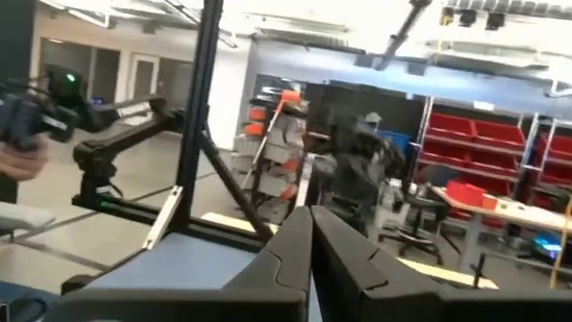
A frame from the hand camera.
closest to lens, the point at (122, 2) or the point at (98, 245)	the point at (98, 245)
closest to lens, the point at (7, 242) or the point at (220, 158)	the point at (220, 158)
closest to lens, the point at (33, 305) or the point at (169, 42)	the point at (33, 305)
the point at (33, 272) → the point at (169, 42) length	10.4 ft
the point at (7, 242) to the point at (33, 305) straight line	7.2 ft
